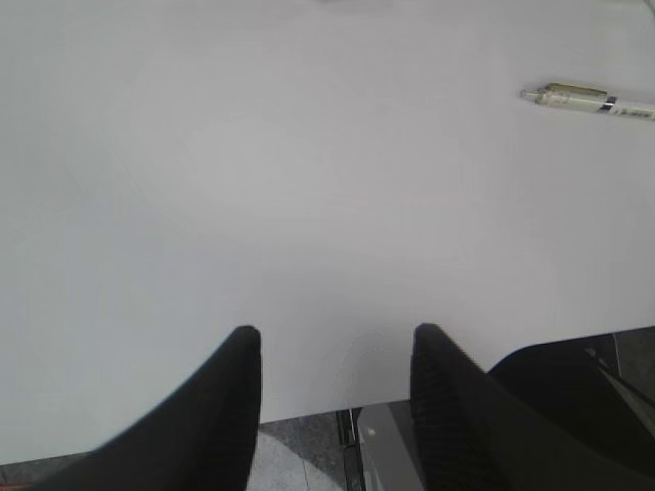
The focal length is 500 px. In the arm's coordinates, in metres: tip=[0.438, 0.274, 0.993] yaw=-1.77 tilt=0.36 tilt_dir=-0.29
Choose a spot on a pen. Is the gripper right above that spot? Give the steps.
Pen: pixel (563, 96)
Going straight down, the gripper lands at: (322, 272)
Gap right in the picture ~ 0.162 m
Gap up in the picture ~ 0.121 m
Picture right, in the arm's axes = (cos(yaw), sin(yaw)) = (cos(-1.77), sin(-1.77)) = (-0.198, -0.980)
Picture up, in the arm's axes = (-sin(yaw), cos(yaw)) = (0.980, -0.198)
Move = gap right * picture right + gap up * picture up = 0.162 * (-0.198, -0.980) + 0.121 * (0.980, -0.198) = (0.087, -0.183) m
New position = tip + move = (0.438, 0.274) + (0.087, -0.183) = (0.525, 0.091) m
Distance to move = sqrt(0.087**2 + (-0.183)**2) = 0.203 m
Lined up (within 0.02 m)? 0.203 >= 0.02, so no
